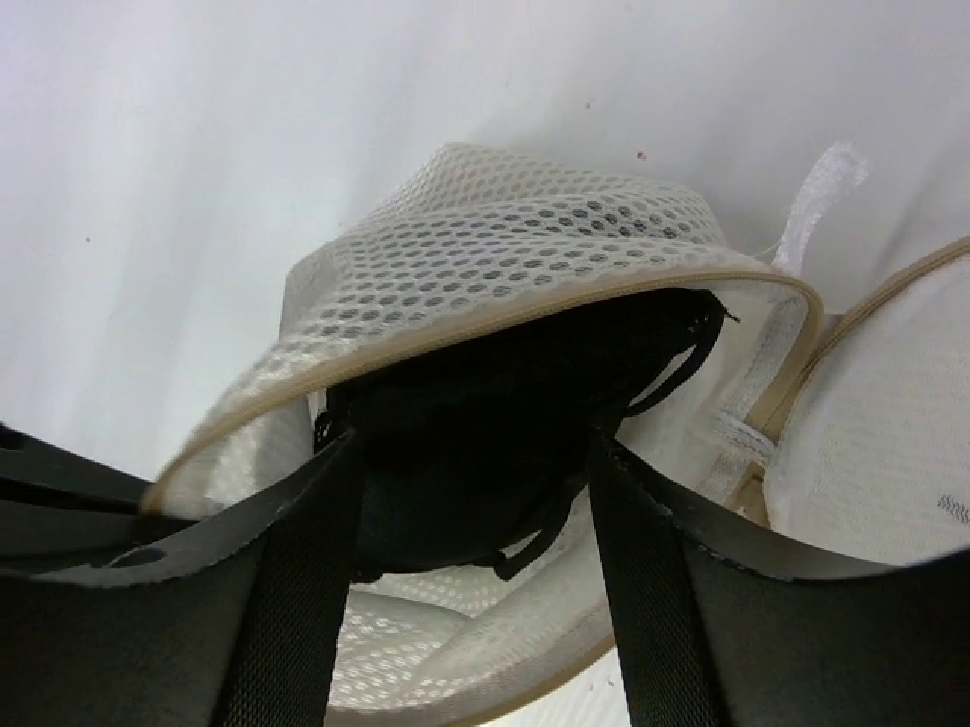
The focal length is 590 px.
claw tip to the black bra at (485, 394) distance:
1.6 cm
